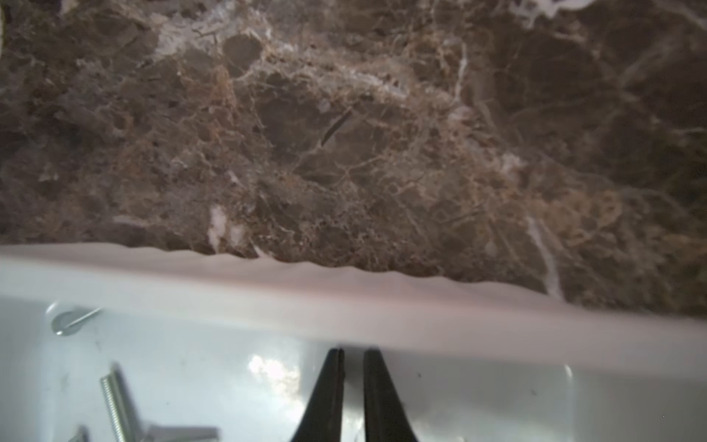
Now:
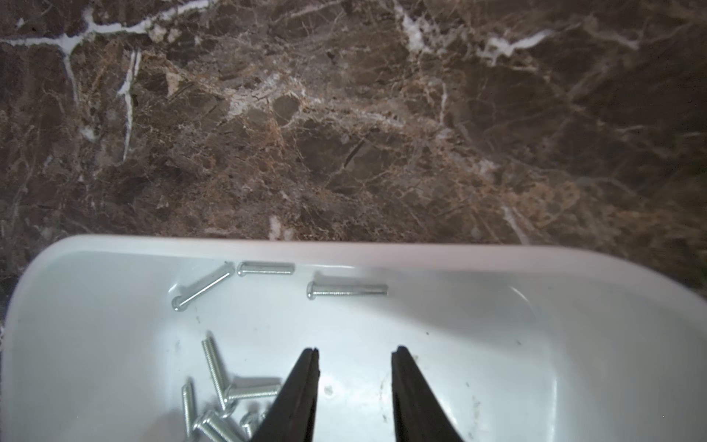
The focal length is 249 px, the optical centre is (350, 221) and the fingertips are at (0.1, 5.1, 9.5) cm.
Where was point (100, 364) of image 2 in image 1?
out of view
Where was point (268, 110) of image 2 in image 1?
[216, 53]
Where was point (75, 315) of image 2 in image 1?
out of view
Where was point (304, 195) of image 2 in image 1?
[262, 179]
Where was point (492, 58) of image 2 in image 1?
[529, 18]
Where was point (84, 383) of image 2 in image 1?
out of view
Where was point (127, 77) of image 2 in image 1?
out of view
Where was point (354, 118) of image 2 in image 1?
[339, 78]
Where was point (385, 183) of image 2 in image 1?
[377, 173]
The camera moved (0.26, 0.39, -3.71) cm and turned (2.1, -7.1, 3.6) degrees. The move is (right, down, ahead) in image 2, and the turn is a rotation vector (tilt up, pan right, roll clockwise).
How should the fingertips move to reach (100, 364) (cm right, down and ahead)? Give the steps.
Same point in image 1: out of view, so can't triangulate
Depth by eye ≈ 12.6 cm
Right of the camera ≈ -12.7 cm
Down from the camera ≈ 6.7 cm
Offset = (right, down, depth) - fingertips = (-12.7, 6.7, 12.6) - (0.1, 5.1, 9.5) = (-12.8, 1.6, 3.1) cm
Would closing now pinch that exact spot? no
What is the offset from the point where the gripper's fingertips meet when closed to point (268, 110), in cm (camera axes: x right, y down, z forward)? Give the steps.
Same point in image 1: (216, 53)
Lens distortion: small
With the camera's turn undone = (216, 53) rotated by (-2.1, 7.1, -3.6) degrees = (247, 82)
Parallax in y = 82 - 110 = -28 px
Pixels from centre = 82 - 221 = -139 px
Depth = (focal length · move down - pixels from centre · move ahead) / parallax = (249 · 0.39 - (-139) · (-3.71)) / (-28) = (97.11 - 515.69) / (-28) = -418.58 / (-28) = 14.9 cm
Right of the camera ≈ -4.9 cm
Down from the camera ≈ -6.3 cm
Offset = (right, down, depth) - fingertips = (-4.9, -6.3, 14.9) - (0.1, 5.1, 9.5) = (-5.0, -11.4, 5.4) cm
Would closing now pinch that exact spot? no
